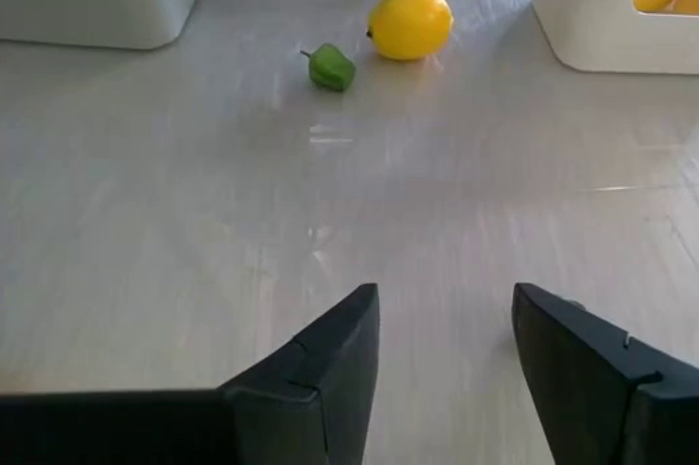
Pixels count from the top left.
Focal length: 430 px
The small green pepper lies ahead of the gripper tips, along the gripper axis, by twenty-three centimetres.
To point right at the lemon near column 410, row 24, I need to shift one centimetre left and nine centimetres up.
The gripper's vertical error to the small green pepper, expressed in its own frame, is six centimetres up.
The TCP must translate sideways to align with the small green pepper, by seven centimetres left.
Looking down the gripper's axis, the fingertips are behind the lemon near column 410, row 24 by twenty-six centimetres.
